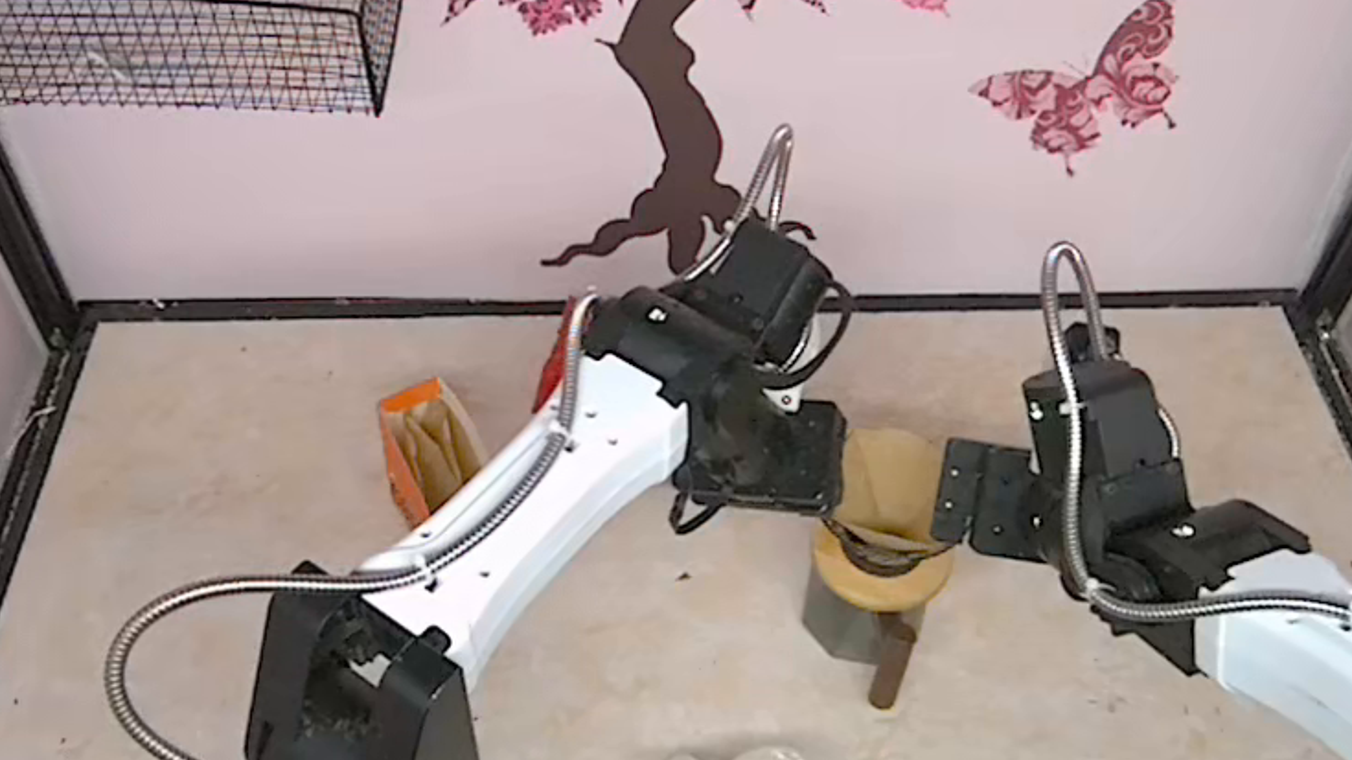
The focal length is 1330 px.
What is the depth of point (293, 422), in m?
1.15
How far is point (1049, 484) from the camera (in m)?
0.71
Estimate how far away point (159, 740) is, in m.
0.56
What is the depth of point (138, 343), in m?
1.21
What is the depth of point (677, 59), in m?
1.09
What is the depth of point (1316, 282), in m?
1.25
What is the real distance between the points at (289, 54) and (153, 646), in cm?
46.4
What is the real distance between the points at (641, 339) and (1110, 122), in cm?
67.8
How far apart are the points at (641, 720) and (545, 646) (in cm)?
9.4
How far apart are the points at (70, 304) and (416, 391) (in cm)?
42.1
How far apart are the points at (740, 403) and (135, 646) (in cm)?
31.7
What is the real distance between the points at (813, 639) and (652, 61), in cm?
48.6
